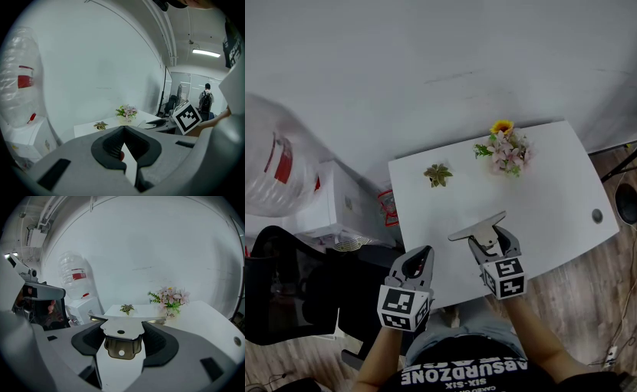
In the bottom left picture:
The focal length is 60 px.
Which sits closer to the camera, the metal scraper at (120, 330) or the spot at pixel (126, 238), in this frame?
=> metal scraper at (120, 330)
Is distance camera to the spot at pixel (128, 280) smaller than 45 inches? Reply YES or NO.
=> YES
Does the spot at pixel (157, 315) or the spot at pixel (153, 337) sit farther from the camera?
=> spot at pixel (157, 315)
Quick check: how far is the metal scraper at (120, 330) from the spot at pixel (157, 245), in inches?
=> 24.1
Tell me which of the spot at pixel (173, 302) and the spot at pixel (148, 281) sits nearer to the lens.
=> spot at pixel (173, 302)
